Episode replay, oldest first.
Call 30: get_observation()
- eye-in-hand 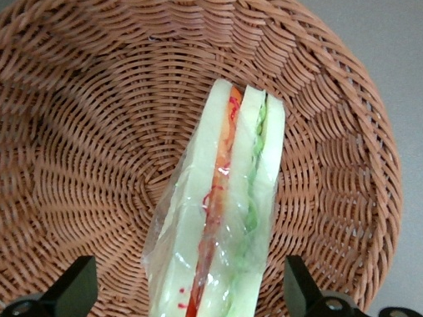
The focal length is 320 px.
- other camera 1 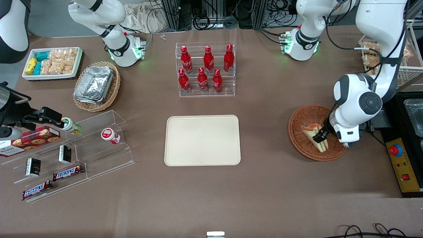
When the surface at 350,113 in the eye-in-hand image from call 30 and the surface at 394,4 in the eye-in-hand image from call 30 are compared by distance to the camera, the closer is the surface at 350,113 in the eye-in-hand image from call 30.
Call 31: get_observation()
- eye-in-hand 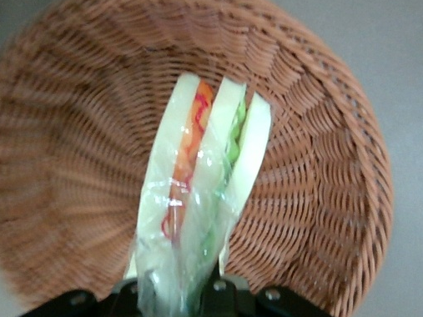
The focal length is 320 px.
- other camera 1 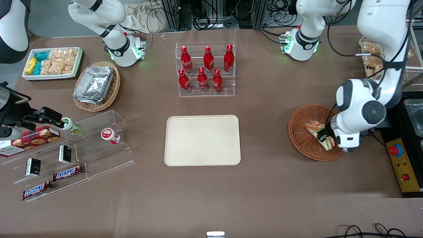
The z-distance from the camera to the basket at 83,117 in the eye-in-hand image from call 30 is 23.5 cm.
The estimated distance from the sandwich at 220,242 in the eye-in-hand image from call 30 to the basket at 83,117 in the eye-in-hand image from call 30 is 14.3 cm.
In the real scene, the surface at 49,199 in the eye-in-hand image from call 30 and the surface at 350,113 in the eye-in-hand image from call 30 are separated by 22.3 cm, point to point.
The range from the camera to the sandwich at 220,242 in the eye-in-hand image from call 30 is 15.4 cm.
